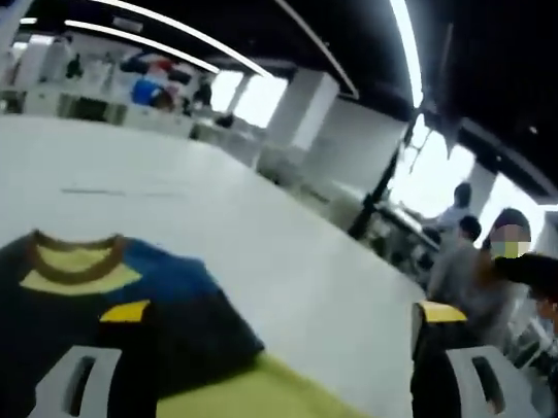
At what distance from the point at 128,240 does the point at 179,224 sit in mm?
115

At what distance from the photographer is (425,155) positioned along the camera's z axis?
140.35 inches

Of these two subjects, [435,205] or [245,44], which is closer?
[435,205]

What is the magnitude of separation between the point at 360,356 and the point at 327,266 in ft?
0.737

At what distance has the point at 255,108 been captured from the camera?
247.41 inches

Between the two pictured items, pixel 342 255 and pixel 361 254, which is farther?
pixel 361 254

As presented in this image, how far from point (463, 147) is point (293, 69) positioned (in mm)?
4294

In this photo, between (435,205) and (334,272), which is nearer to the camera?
(334,272)

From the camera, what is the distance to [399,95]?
3.436 metres

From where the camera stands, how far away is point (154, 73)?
633.8cm

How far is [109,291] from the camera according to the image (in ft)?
0.513

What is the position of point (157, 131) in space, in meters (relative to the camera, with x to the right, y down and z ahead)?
(-1.257, -0.809, 1.915)

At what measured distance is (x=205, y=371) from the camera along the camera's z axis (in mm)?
137

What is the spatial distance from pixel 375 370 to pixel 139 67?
6576 millimetres

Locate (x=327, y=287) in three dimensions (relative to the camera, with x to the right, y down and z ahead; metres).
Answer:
(0.085, 0.138, 0.361)

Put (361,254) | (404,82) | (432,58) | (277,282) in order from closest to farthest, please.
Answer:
(277,282)
(361,254)
(432,58)
(404,82)

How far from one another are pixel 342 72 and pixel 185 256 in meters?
4.349

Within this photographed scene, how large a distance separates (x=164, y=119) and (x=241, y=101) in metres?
5.445

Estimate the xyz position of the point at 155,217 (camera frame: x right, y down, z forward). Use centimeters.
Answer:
(-20.2, 1.3, 31.8)

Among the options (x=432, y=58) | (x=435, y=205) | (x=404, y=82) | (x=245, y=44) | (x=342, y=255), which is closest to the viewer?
(x=342, y=255)

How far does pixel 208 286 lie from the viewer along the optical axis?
0.770 feet

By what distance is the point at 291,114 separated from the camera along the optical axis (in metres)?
4.169

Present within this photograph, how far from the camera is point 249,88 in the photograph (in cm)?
648.6
